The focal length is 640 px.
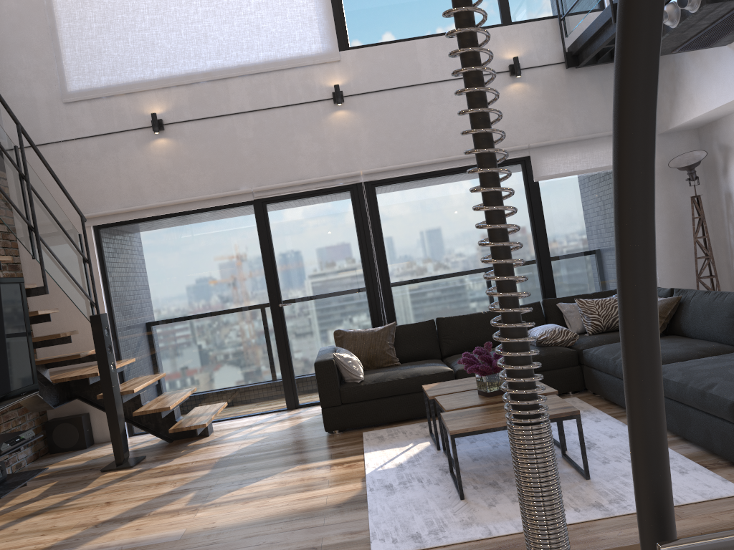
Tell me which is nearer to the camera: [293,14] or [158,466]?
[158,466]

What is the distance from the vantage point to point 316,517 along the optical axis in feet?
10.6

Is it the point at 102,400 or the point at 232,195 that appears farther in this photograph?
the point at 232,195

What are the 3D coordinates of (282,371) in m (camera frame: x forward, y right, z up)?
(6.11, -0.81, -0.83)

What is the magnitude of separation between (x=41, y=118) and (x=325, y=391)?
12.5 feet

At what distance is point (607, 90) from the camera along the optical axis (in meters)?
6.09

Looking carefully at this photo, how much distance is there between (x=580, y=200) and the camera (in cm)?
619

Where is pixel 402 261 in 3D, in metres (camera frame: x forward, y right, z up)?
(6.16, 0.34, 0.23)

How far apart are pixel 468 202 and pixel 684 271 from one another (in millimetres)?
2193

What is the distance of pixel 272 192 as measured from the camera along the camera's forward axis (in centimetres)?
602

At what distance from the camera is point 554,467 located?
349mm

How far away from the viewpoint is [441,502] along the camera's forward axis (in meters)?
3.15

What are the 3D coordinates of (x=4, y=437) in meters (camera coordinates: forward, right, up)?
(3.56, -2.03, -0.86)

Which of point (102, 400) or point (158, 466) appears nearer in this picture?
point (158, 466)

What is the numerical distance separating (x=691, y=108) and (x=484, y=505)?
13.7ft

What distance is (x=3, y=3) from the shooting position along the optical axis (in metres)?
5.94

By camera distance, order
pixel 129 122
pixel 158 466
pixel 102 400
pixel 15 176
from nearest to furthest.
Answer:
pixel 15 176, pixel 158 466, pixel 102 400, pixel 129 122

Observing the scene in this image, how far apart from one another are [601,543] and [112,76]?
18.5ft

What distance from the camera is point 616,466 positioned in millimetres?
3258

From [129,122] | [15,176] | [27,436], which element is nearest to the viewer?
[27,436]

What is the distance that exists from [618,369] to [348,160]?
314 cm

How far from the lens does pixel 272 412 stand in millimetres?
6116

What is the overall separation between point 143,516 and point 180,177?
132 inches
